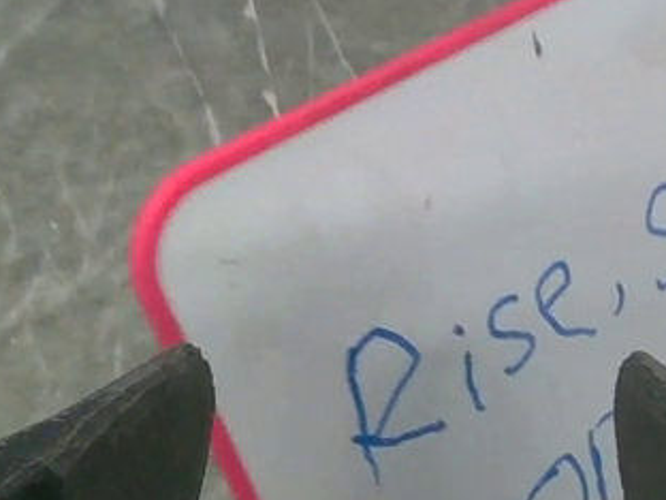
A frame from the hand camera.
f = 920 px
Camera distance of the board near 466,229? About 285 mm from the camera.
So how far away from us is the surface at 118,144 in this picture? Close to 556 mm.
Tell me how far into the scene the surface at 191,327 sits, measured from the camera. Roughly 241 mm from the viewpoint.
